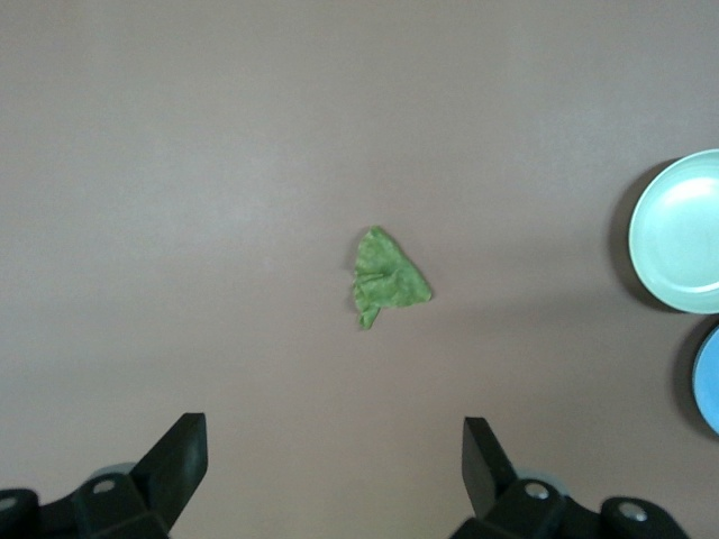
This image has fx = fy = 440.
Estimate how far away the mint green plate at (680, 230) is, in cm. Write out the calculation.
Real span ≈ 17.5 cm
Edges: (673, 163), (673, 308)
Span in pixels = 308 − 163 = 145 px
Depth = focal length × real span ÷ span in pixels = 440 × 17.5 ÷ 145 = 53.1 cm
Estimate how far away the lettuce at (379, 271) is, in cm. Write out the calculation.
Real span ≈ 10.1 cm
Edges: (363, 235), (395, 306)
Span in pixels = √((395 − 363)² + (306 − 235)²) = 78 px
Depth = focal length × real span ÷ span in pixels = 440 × 10.1 ÷ 78 = 57.0 cm
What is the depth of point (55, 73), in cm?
54.5
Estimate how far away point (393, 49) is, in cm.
52.9
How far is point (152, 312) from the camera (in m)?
0.58
